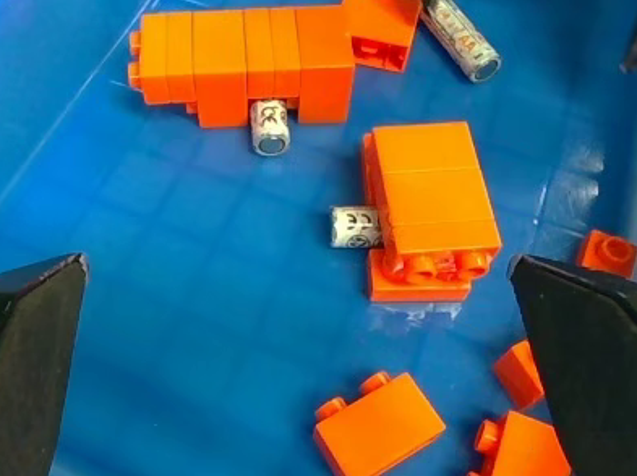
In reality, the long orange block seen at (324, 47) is 17 mm wide.
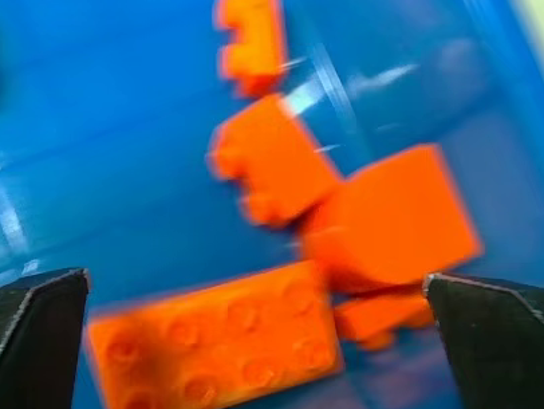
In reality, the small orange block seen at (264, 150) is 22 mm wide.
